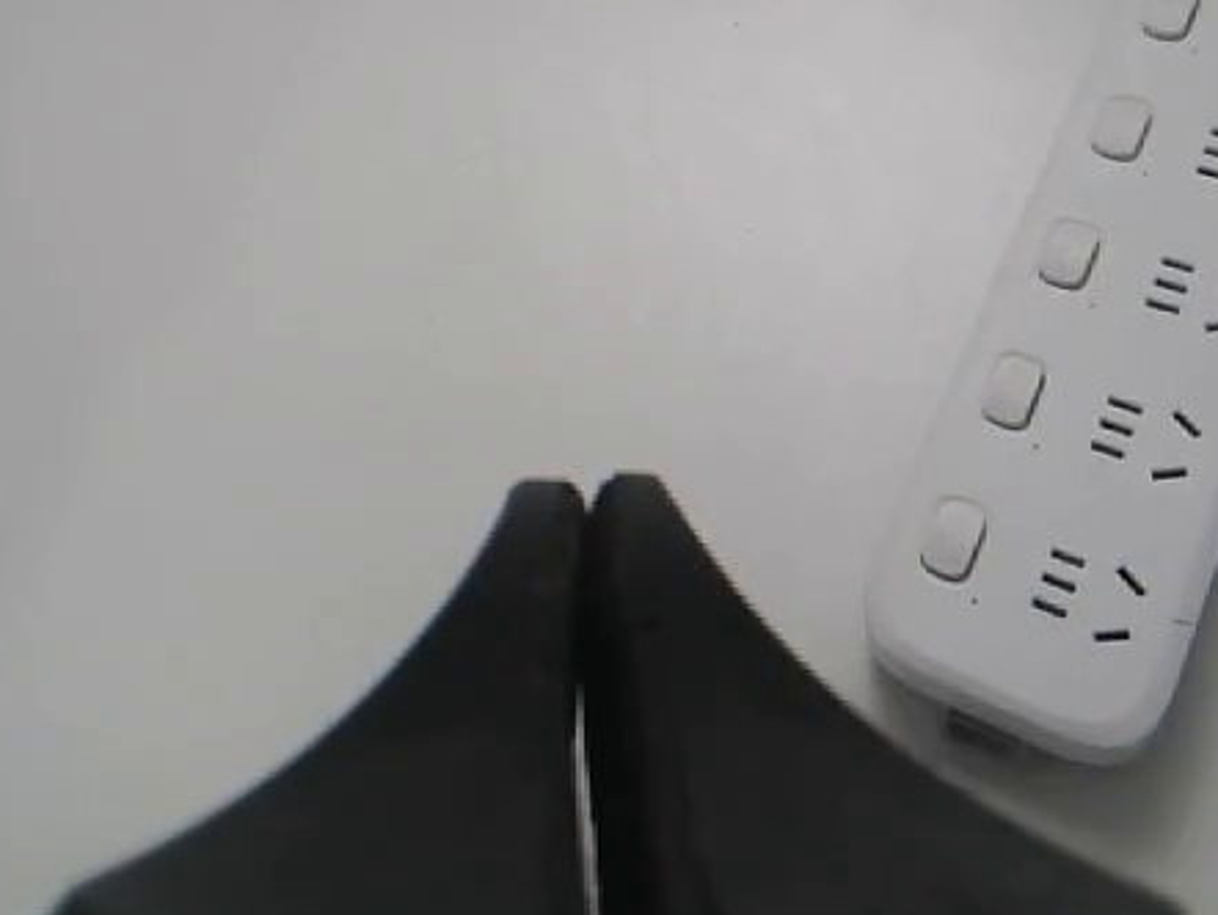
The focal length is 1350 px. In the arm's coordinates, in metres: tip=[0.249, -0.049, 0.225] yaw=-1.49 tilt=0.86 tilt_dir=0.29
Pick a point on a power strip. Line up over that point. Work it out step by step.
Power strip: pixel (1150, 318)
Spot straight below the gripper: (830, 855)
Gap right in the image ≈ 0.093 m
Gap up in the image ≈ 0.122 m
Image right, in the arm's axes = (cos(yaw), sin(yaw)) = (cos(-1.49), sin(-1.49)) = (0.081, -0.997)
Image up, in the arm's axes = (-sin(yaw), cos(yaw)) = (0.997, 0.081)
Move = gap right * image right + gap up * image up = 0.093 * (0.081, -0.997) + 0.122 * (0.997, 0.081) = (0.129, -0.083) m
Goal = tip + move = (0.249, -0.049) + (0.129, -0.083) = (0.378, -0.132) m
Distance to move = sqrt(0.129^2 + (-0.083)^2) = 0.153 m
Already lined up (within 0.02 m)? 0.153 >= 0.02, so no
